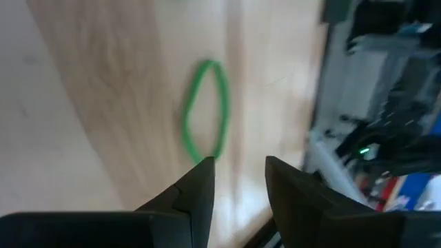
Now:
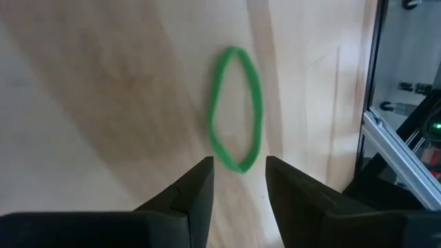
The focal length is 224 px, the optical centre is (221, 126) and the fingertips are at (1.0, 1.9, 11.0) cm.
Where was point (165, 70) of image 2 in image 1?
[154, 71]
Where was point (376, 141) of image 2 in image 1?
[316, 157]
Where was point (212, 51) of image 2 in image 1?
[194, 61]
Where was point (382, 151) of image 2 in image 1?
[320, 167]
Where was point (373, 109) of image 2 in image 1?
[316, 129]
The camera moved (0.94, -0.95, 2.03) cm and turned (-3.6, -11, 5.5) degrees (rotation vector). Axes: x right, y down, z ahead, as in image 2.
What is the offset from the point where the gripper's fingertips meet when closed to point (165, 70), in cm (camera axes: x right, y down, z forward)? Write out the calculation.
Same point in image 1: (154, 71)
Lens distortion: small
Corrected for the turn = (154, 71) rotated by (3.6, 11, -5.5) degrees = (193, 63)
Shift in x = 193 − 165 = 28 px
Pixels from centre = 193 − 221 = -28 px
Depth = (focal length × move right − pixels from centre × move ahead) ÷ shift = (224 × 0.94 − (-28) × 2.03) ÷ 28 = (210.56 − (-56.84)) ÷ 28 = 267.4 ÷ 28 = 9.5 cm
Right of the camera = (x − centre x) × depth ÷ focal length = (165 − 221) × 9.5 ÷ 224 = -2.4 cm
Down from the camera = (y − centre y) × depth ÷ focal length = (70 − 126) × 9.5 ÷ 224 = -2.4 cm
From the fingertips = (right, down, depth) − fingertips = (-2.4, -2.4, 9.5) − (1.0, 1.9, 11.0) = (-3.4, -4.3, -1.5) cm
Between the fingers? no
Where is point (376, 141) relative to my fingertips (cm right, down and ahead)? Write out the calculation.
Same point in image 1: (316, 157)
Lens distortion: small
Corrected for the turn = (316, 157) rotated by (3.6, 11, -5.5) degrees = (373, 133)
Shift in y = 133 − 141 = -8 px, too small to triangulate
Depth by eye ≈ 25.8 cm
Right of the camera ≈ 18.0 cm
Down from the camera ≈ 1.8 cm
From the fingertips = (right, down, depth) − fingertips = (18.0, 1.8, 25.8) − (1.0, 1.9, 11.0) = (17.0, -0.1, 14.8) cm
Between the fingers? no
